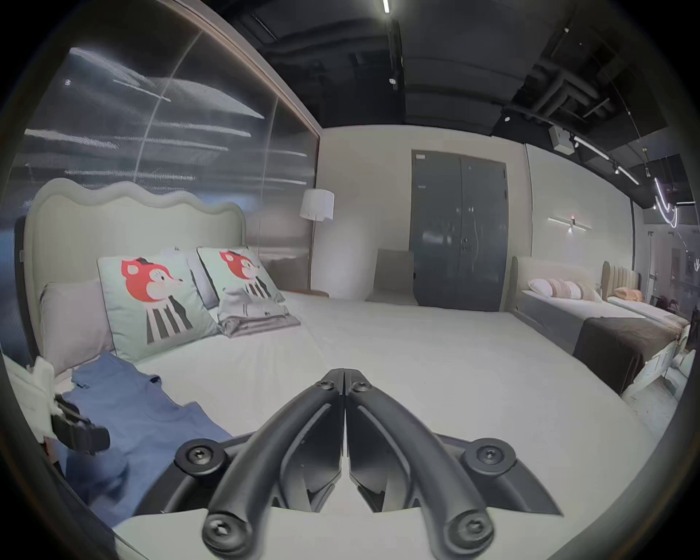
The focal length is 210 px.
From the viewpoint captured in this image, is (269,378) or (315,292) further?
(315,292)

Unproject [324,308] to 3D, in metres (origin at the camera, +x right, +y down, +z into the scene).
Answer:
(-0.137, 0.145, 1.090)

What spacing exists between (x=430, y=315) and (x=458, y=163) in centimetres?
248.3

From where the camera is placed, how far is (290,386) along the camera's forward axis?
443mm

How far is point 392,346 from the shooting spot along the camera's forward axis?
69.1 cm

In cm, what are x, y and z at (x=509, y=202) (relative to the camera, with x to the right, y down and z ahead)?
(226.0, -111.1, 223.5)

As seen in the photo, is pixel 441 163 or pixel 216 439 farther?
pixel 441 163

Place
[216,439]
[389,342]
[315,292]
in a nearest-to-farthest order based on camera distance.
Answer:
[216,439] < [389,342] < [315,292]

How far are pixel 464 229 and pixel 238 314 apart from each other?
9.034 feet

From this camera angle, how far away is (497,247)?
2.38m

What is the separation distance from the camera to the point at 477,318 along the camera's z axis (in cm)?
100.7

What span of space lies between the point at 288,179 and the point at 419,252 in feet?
6.17

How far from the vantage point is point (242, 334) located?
676 mm

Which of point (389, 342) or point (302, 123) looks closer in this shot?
point (389, 342)

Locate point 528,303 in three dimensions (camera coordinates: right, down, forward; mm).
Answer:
(2179, 271, 1904)

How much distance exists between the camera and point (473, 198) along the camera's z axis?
7.778 ft

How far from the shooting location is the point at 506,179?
2.19 m

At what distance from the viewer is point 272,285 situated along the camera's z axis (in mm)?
1130

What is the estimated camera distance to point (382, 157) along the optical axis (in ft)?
8.46

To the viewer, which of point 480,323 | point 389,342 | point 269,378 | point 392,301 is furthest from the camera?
point 392,301

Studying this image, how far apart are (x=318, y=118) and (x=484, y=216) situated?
2973mm

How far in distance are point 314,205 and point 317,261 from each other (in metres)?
1.04

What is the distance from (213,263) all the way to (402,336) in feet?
3.05
